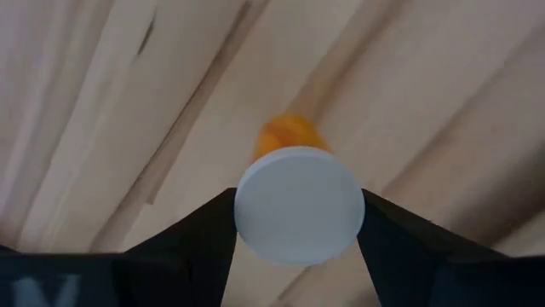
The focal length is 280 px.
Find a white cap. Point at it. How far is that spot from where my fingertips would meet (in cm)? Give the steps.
Where the fingertips would meet: pixel (300, 204), depth ≈ 11.0 cm
White cap: pixel (300, 204), depth ≈ 9.2 cm
Ahead = object depth − fingertip depth = 9.2 − 11.0 = -1.8 cm
Right of the fingertips ≈ -0.2 cm
Down from the fingertips ≈ -0.3 cm
Total distance = √(ahead² + right² + down²) = √((-1.8)² + (-0.2)² + (-0.3)²) = 1.8 cm
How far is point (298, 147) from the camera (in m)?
0.093
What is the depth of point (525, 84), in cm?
17.1
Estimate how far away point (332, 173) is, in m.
0.089
